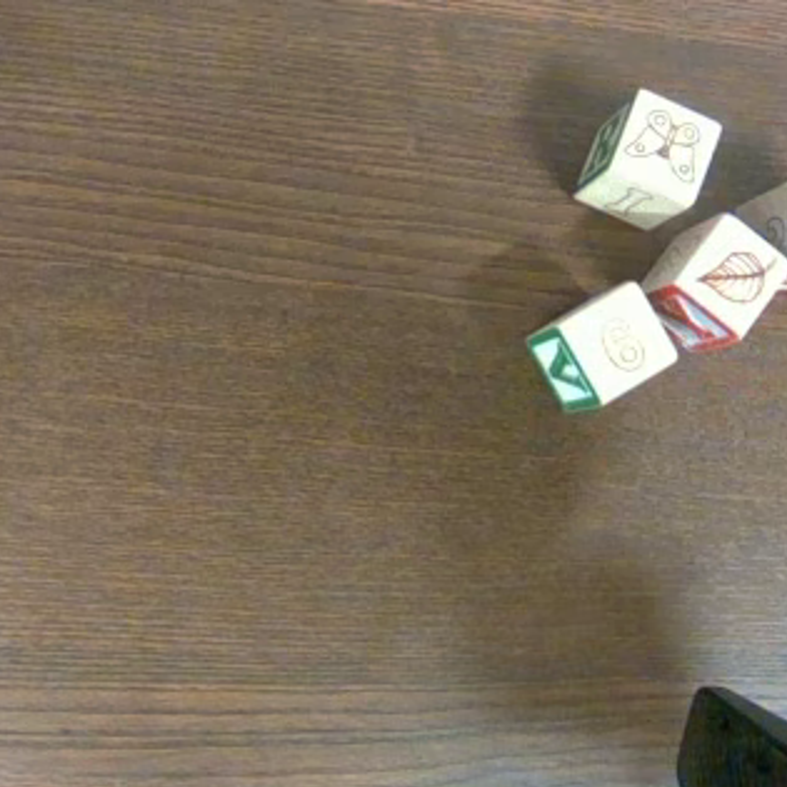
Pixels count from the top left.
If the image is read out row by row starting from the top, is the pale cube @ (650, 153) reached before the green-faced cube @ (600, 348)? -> yes
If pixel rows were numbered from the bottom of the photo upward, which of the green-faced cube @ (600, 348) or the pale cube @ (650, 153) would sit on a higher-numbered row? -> the pale cube
